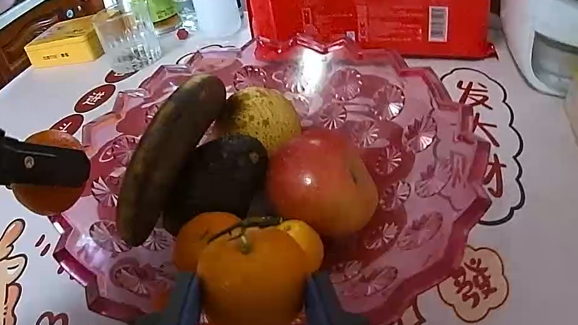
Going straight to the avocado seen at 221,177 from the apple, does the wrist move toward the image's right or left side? left
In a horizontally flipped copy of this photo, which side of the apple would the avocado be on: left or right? right
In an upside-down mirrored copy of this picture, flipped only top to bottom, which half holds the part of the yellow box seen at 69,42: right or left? left
